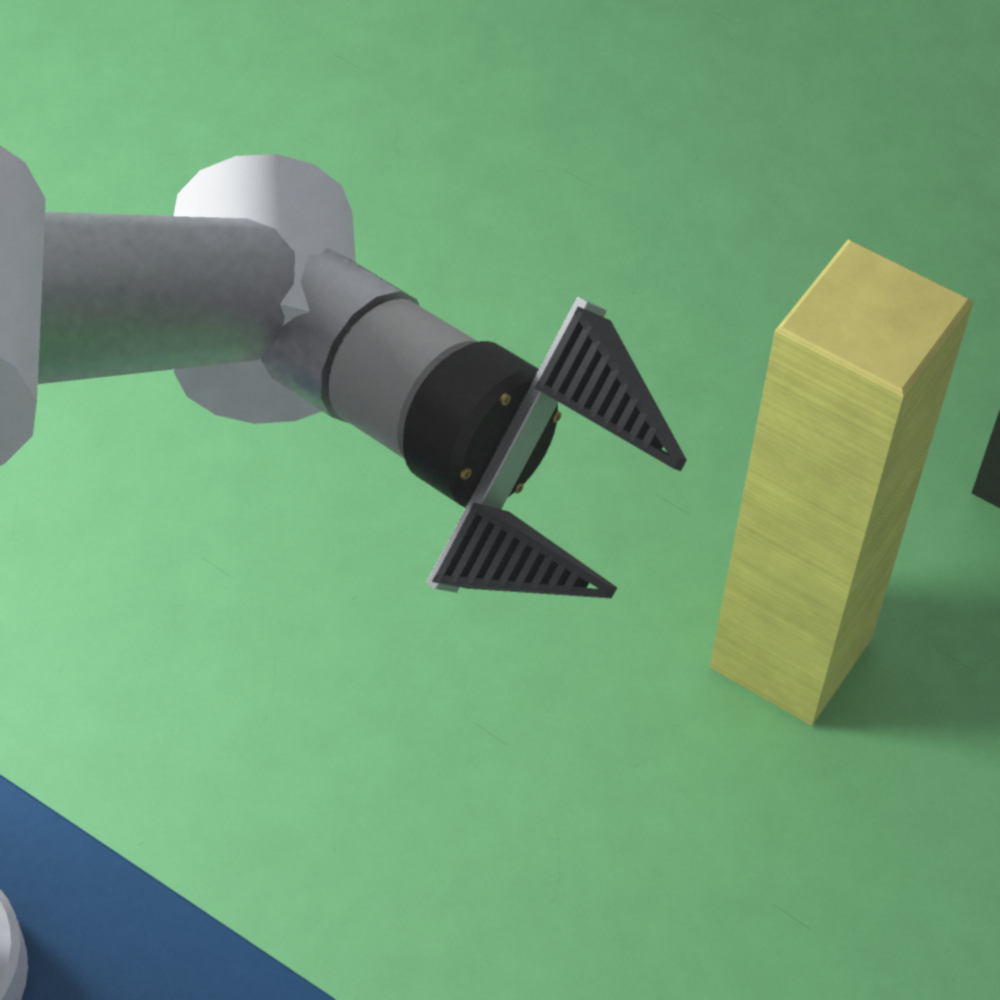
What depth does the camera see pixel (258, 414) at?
0.99 metres
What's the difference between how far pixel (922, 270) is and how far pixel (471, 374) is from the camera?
1.57 metres
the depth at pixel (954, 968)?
1.98 metres
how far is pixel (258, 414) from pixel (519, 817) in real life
1.13 metres
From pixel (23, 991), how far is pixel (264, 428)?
1.22 metres
